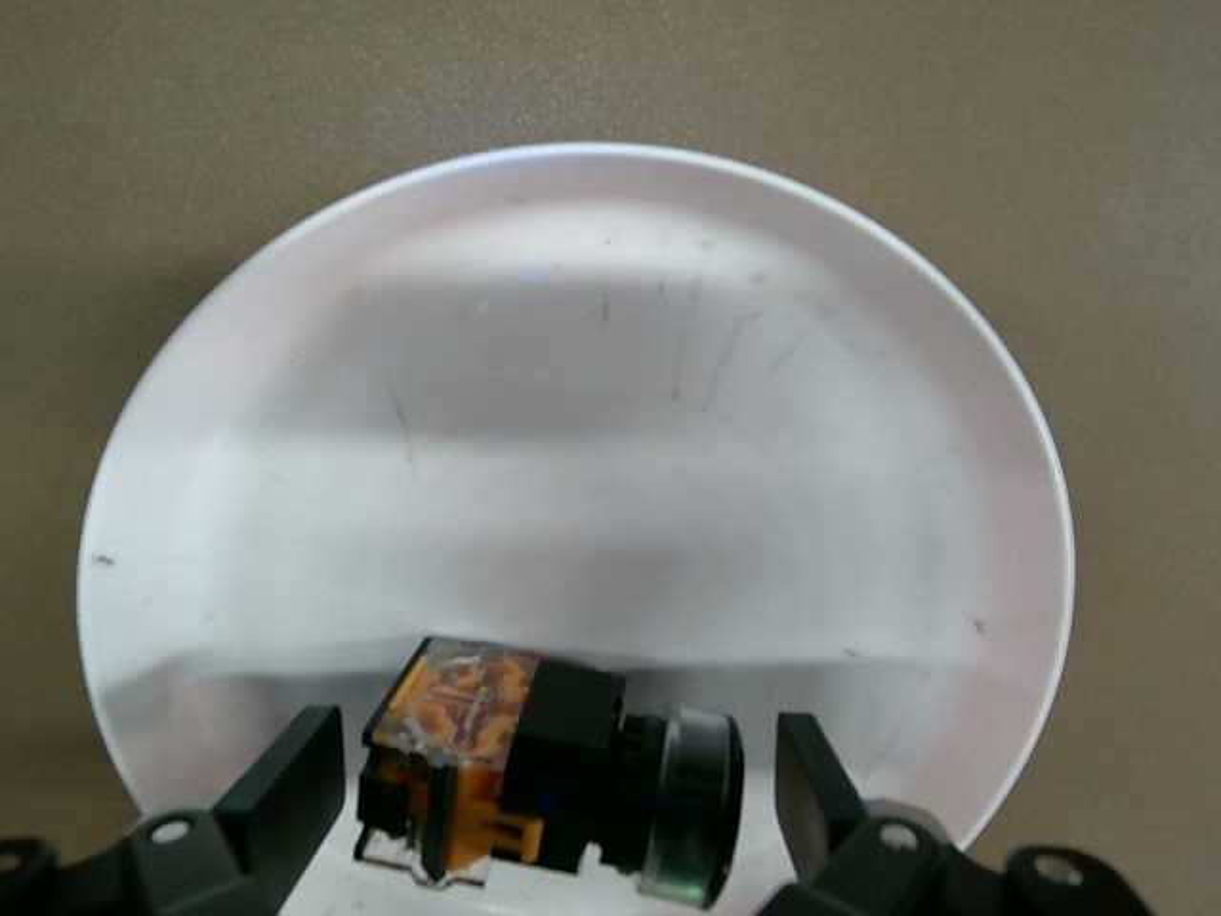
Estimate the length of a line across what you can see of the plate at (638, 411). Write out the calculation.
Actual size ≈ 17.4 cm
Opposite edges: (115, 428), (1069, 595)
Apparent size = √((1069 − 115)² + (595 − 428)²) = 969 px
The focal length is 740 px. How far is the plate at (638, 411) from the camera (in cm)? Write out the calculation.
Depth = focal length × actual size ÷ apparent size = 740 × 17.4 ÷ 969 = 13.3 cm
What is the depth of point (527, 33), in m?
0.12
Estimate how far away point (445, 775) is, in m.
0.12
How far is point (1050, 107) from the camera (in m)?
0.13
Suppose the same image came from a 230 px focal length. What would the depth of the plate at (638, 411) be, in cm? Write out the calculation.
Depth = focal length × actual size ÷ apparent size = 230 × 17.4 ÷ 969 = 4.1 cm
